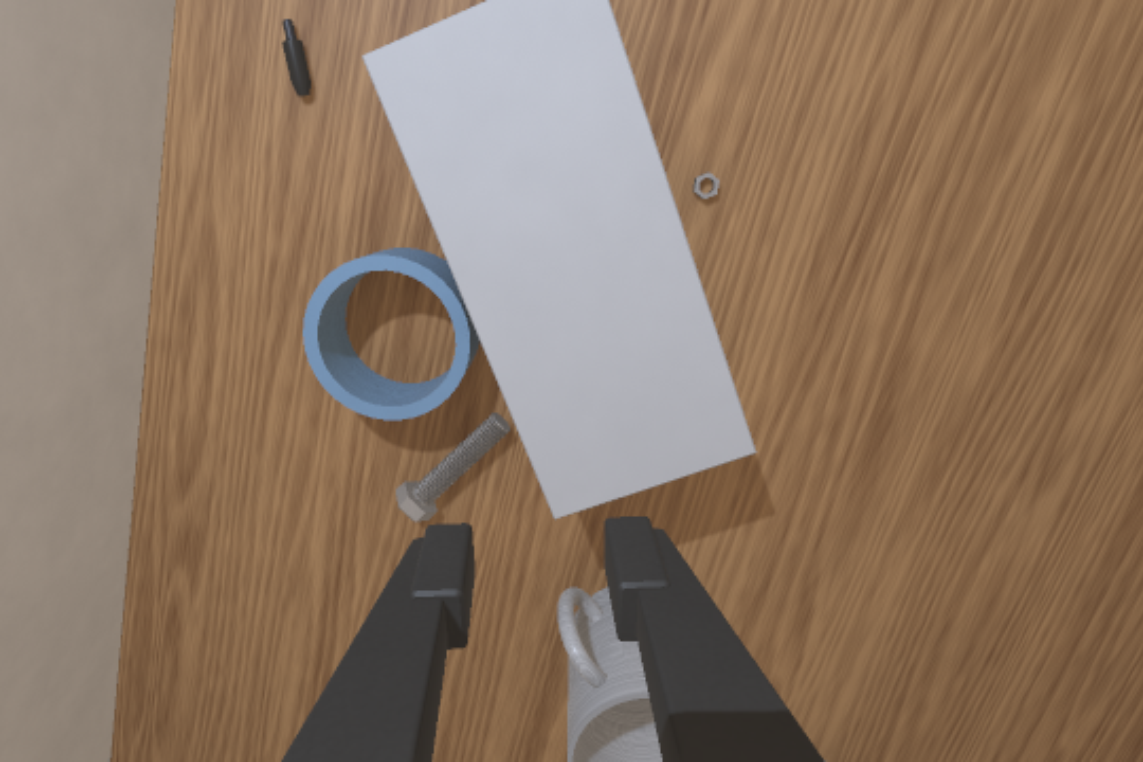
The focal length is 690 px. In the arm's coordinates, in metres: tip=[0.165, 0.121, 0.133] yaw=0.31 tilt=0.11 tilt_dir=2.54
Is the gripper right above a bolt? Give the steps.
Bolt: at (449, 468)
Where the gripper would land: (563, 299)
Error right in the picture ≈ -0.074 m
Error up in the picture ≈ -0.115 m
Picture right, in the arm's axes = (cos(yaw), sin(yaw)) = (cos(0.31), sin(0.31)) = (0.952, 0.305)
Picture up, in the arm's axes = (-sin(yaw), cos(yaw)) = (-0.305, 0.952)
Move = error right × picture right + error up × picture up = -0.074 × (0.952, 0.305) + (-0.115) × (-0.305, 0.952) = (-0.035, -0.132) m
Target = tip + move = (0.165, 0.121) + (-0.035, -0.132) = (0.130, -0.011) m
Distance to move = √((-0.035)² + (-0.132)²) = 0.137 m
Lined up (within 0.02 m)? 0.137 ≥ 0.02, so no
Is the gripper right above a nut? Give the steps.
Nut: at (712, 191)
Where the gripper would land: (563, 299)
Error right in the picture ≈ 0.083 m
Error up in the picture ≈ 0.046 m
Picture right, in the arm's axes = (cos(yaw), sin(yaw)) = (cos(0.31), sin(0.31)) = (0.952, 0.305)
Picture up, in the arm's axes = (-sin(yaw), cos(yaw)) = (-0.305, 0.952)
Move = error right × picture right + error up × picture up = 0.083 × (0.952, 0.305) + 0.046 × (-0.305, 0.952) = (0.065, 0.069) m
Target = tip + move = (0.165, 0.121) + (0.065, 0.069) = (0.230, 0.190) m
Distance to move = √(0.065² + 0.069²) = 0.095 m
Lined up (within 0.02 m)? 0.095 ≥ 0.02, so no
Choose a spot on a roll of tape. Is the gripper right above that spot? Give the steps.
Roll of tape: at (346, 360)
Where the gripper would land: (563, 299)
Error right in the picture ≈ -0.131 m
Error up in the picture ≈ -0.045 m
Picture right, in the arm's axes = (cos(yaw), sin(yaw)) = (cos(0.31), sin(0.31)) = (0.952, 0.305)
Picture up, in the arm's axes = (-sin(yaw), cos(yaw)) = (-0.305, 0.952)
Move = error right × picture right + error up × picture up = -0.131 × (0.952, 0.305) + (-0.045) × (-0.305, 0.952) = (-0.111, -0.083) m
Target = tip + move = (0.165, 0.121) + (-0.111, -0.083) = (0.054, 0.038) m
Distance to move = √((-0.111)² + (-0.083)²) = 0.139 m
Lined up (within 0.02 m)? 0.139 ≥ 0.02, so no
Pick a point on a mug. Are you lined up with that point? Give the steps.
Mug: at (604, 684)
Where the gripper would land: (563, 299)
Error right in the picture ≈ 0.018 m
Error up in the picture ≈ -0.214 m
Picture right, in the arm's axes = (cos(yaw), sin(yaw)) = (cos(0.31), sin(0.31)) = (0.952, 0.305)
Picture up, in the arm's axes = (-sin(yaw), cos(yaw)) = (-0.305, 0.952)
Move = error right × picture right + error up × picture up = 0.018 × (0.952, 0.305) + (-0.214) × (-0.305, 0.952) = (0.082, -0.198) m
Target = tip + move = (0.165, 0.121) + (0.082, -0.198) = (0.247, -0.077) m
Distance to move = √(0.082² + (-0.198)²) = 0.214 m
Lined up (within 0.02 m)? 0.214 ≥ 0.02, so no
